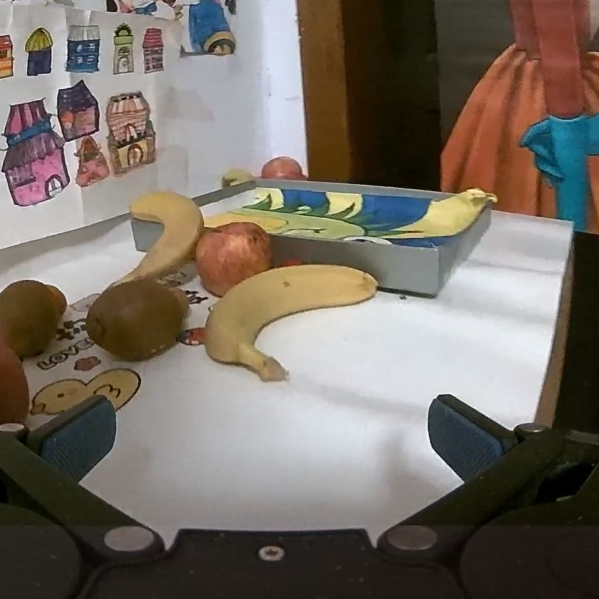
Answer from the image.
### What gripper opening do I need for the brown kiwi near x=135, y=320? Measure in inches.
2.3

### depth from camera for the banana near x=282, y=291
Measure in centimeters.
34.6

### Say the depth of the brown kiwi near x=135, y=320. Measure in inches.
11.7

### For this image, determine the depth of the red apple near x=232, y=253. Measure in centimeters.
37.4

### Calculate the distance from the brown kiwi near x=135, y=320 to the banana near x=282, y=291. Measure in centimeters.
10.8

